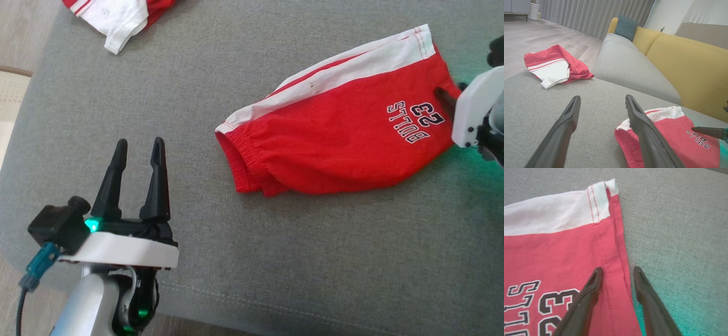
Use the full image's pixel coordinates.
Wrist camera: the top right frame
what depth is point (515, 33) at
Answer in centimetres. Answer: 147.9 cm
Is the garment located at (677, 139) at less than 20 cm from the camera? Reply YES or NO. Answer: NO
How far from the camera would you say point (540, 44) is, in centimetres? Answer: 147.7 cm
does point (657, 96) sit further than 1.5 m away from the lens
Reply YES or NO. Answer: NO
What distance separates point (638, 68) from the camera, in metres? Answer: 0.778 m
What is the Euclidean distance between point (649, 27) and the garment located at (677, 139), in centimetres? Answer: 316.4 cm
